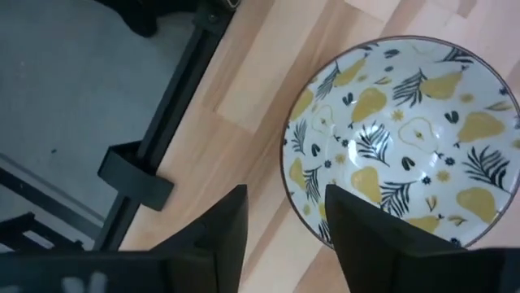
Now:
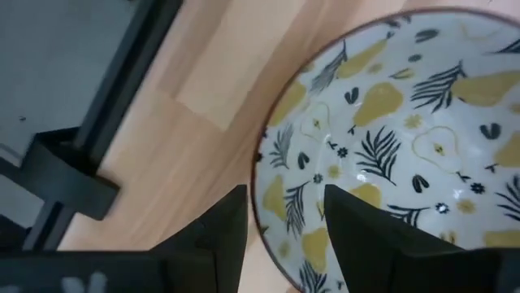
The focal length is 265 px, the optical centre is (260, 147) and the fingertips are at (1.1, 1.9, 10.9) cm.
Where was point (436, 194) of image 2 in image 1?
[421, 170]
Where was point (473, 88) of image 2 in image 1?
[434, 87]
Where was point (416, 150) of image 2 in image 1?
[402, 138]
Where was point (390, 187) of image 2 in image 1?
[385, 168]
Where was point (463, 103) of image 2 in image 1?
[430, 98]
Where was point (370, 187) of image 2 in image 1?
[369, 169]
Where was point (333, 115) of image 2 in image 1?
[335, 114]
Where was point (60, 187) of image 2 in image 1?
[129, 185]
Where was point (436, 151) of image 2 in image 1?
[417, 137]
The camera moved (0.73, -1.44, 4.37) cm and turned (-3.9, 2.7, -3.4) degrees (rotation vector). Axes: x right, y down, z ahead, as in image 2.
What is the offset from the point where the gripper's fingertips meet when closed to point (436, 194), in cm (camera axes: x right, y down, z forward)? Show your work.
Same point in image 1: (421, 170)
Lens distortion: small
With the camera's turn undone = (421, 170) rotated by (3.9, -2.7, 3.4) degrees = (403, 160)
Shift in y = 160 - 194 = -34 px
Pixels from centre = 160 - 147 = 13 px
Depth = (focal length * move down - pixels from centre * move ahead) / shift = (265 * (-1.44) - 13 * 4.37) / (-34) = (-381.6 - 56.81) / (-34) = -438.41 / (-34) = 12.9 cm
Right of the camera = (x - centre x) * depth / focal length = (436 - 260) * 12.9 / 265 = 8.6 cm
Down from the camera = (y - centre y) * depth / focal length = (194 - 147) * 12.9 / 265 = 2.3 cm
Offset = (right, down, depth) - fingertips = (8.6, 2.3, 12.9) - (1.1, 1.9, 10.9) = (7.5, 0.4, 2.0) cm
Is that point where the fingertips would close? no
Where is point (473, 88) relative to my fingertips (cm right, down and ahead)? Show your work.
Same point in image 1: (434, 87)
Lens distortion: small
With the camera's turn undone = (434, 87) rotated by (3.9, -2.7, 3.4) degrees = (423, 80)
Shift in x = 423 - 473 = -50 px
Pixels from centre = 423 - 260 = 163 px
Depth = (focal length * move right - pixels from centre * move ahead) / shift = (265 * 0.73 - 163 * 4.37) / (-50) = (193.45 - 712.31) / (-50) = -518.86 / (-50) = 10.4 cm
Right of the camera: about 8.5 cm
Down from the camera: about -2.4 cm
Offset = (right, down, depth) - fingertips = (8.5, -2.4, 10.4) - (1.1, 1.9, 10.9) = (7.4, -4.3, -0.5) cm
Is that point where the fingertips would close? no
